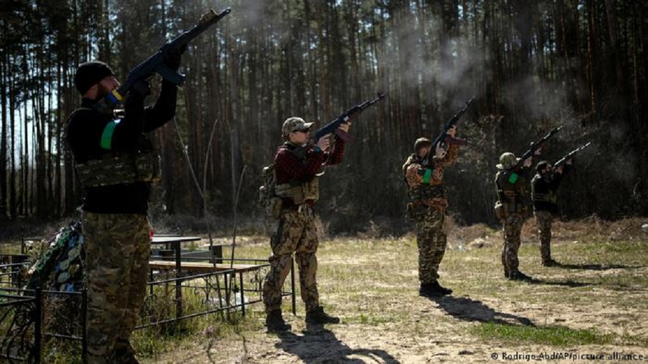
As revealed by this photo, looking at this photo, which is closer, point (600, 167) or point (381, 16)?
point (600, 167)

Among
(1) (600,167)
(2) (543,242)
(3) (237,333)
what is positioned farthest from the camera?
(1) (600,167)

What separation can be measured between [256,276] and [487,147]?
17.4 meters

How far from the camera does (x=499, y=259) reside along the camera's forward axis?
42.5 feet

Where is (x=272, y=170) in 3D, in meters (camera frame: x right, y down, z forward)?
(-0.64, -0.15, 6.69)

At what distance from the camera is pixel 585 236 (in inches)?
650

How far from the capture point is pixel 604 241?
15281mm

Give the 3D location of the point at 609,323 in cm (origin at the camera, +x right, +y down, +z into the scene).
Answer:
(321, 159, 612)

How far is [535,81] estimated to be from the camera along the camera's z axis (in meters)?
26.6

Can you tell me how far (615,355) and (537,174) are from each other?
775 centimetres

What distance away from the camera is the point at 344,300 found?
322 inches

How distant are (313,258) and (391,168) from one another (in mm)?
22303

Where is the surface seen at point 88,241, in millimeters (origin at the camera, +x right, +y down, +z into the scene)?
(-1796, 453, 4148)

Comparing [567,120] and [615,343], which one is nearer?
[615,343]

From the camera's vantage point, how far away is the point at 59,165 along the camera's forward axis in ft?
94.0

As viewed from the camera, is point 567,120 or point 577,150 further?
point 567,120

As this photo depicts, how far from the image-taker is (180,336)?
237 inches

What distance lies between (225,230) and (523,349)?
21.0m

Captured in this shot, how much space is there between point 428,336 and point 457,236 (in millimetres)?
13376

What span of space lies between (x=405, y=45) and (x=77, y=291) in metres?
27.0

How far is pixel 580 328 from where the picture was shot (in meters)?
5.89

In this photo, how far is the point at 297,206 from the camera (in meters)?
6.46

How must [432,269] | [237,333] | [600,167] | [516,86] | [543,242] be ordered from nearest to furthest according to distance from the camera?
[237,333], [432,269], [543,242], [600,167], [516,86]
